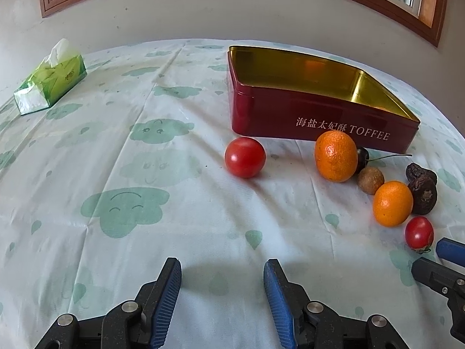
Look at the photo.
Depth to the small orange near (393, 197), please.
131 millimeters.
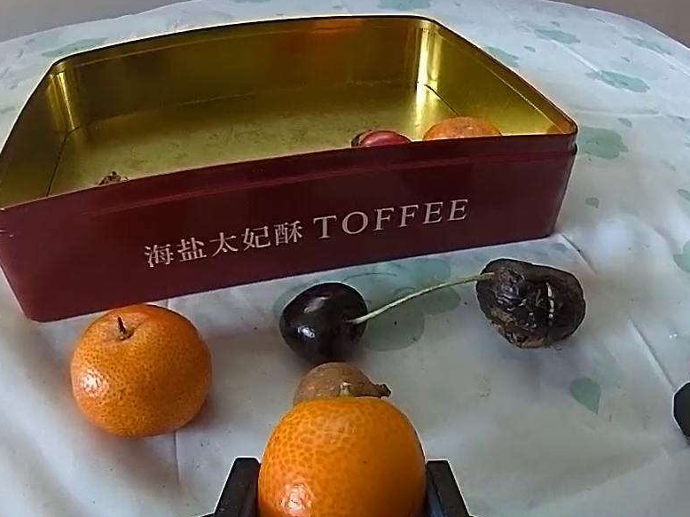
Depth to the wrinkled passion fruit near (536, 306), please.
164 millimeters.
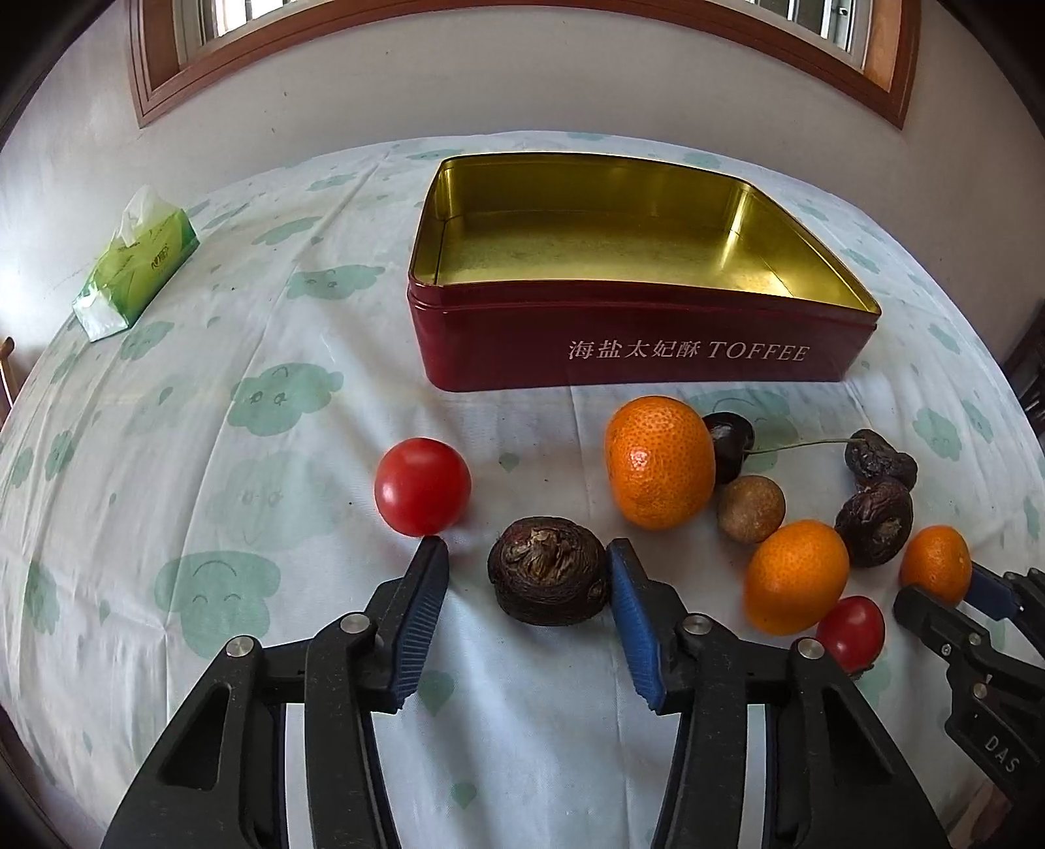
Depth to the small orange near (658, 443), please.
108 millimeters.
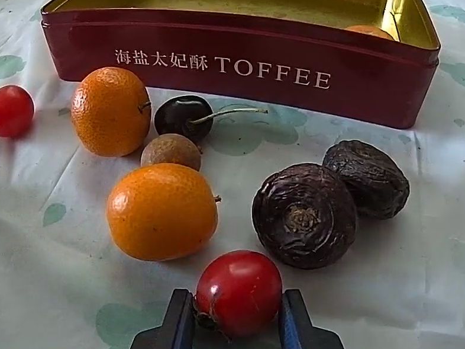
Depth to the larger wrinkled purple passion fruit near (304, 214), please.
123 millimeters.
